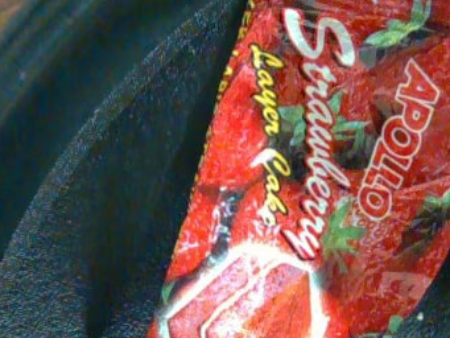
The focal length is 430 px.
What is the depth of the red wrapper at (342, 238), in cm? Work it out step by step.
True size ≈ 5.5 cm
Endpoints: (196, 188), (435, 271)
Apparent size = √((435 − 196)² + (271 − 188)²) = 253 px
Depth = focal length × true size / apparent size = 430 × 5.5 / 253 = 9.3 cm
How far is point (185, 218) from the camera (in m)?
0.10
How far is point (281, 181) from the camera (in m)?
0.09
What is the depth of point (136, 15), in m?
0.09
